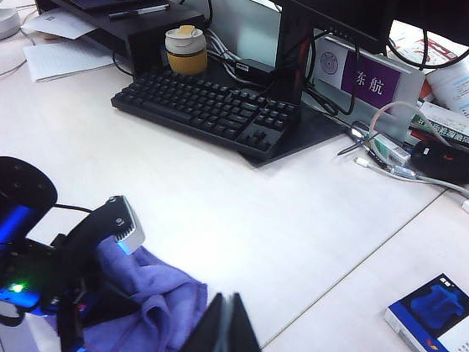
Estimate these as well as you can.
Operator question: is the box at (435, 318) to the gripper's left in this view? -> no
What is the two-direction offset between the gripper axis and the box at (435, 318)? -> Move the gripper 8 inches right and 12 inches down.
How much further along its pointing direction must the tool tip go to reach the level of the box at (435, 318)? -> Close to 8 inches.
